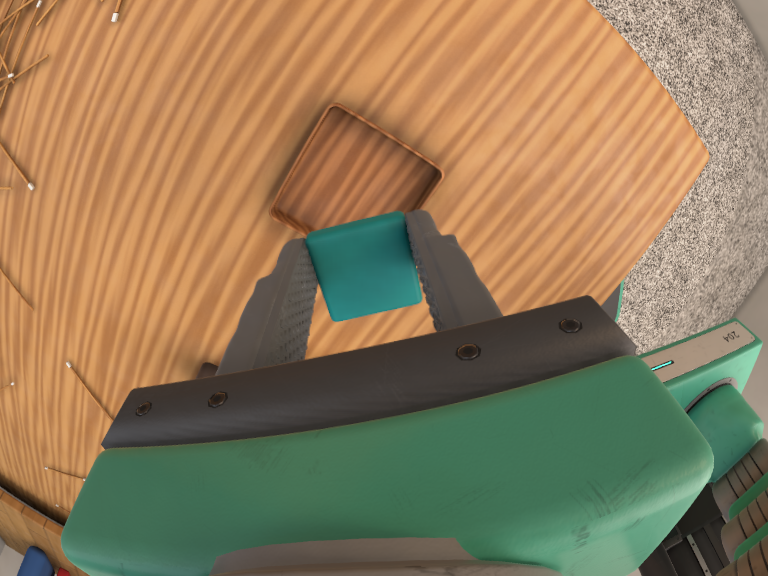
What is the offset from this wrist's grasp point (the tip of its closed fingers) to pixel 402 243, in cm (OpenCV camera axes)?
(2.0, -0.1, -0.7)

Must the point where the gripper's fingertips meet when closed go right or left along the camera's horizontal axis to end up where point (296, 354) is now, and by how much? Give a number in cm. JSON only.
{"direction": "left", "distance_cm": 1.8}

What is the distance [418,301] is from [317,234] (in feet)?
0.196

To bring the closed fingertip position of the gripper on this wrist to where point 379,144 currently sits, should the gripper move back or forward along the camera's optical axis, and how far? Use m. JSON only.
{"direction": "forward", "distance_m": 0.209}

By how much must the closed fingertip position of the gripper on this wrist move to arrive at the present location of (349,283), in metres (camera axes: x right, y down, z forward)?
(-0.005, 0.017, 0.001)

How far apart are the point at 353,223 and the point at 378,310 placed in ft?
0.150

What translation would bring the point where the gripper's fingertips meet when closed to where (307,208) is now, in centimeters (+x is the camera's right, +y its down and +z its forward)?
(-7.4, -7.0, 23.8)

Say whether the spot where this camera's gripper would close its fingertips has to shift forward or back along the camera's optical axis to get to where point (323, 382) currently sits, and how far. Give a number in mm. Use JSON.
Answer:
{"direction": "back", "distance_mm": 114}

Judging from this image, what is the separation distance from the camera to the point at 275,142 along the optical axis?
0.387 m

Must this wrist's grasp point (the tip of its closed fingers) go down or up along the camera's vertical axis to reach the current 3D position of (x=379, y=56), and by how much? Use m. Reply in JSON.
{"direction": "up", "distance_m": 0.218}

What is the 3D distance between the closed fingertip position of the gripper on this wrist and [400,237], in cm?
2.1

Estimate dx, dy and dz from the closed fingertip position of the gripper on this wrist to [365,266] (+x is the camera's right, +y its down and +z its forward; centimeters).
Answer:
(0.3, 0.9, -0.3)

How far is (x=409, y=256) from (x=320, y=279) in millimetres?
44

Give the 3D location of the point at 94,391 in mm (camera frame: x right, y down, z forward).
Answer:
(-524, 187, 549)

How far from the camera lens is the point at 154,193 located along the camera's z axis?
40.0cm

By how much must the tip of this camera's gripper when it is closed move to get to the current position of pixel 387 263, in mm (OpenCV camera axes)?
(13, 8, -3)

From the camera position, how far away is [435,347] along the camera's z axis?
0.238 ft

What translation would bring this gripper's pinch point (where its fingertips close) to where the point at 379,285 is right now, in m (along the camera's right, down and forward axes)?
(0.009, 0.018, 0.002)

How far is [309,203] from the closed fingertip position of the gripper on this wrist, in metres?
0.258

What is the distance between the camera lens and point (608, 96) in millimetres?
373
